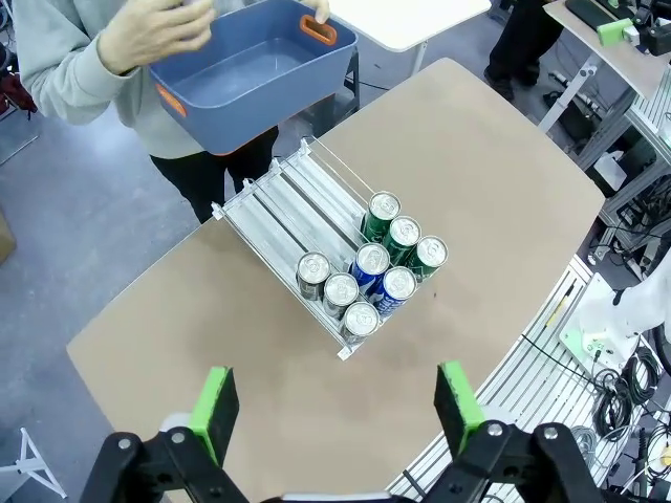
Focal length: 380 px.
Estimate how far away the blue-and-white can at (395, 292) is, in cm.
57.0
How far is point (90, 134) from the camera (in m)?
1.801
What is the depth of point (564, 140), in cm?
208.0
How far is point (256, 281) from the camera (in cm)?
68.5
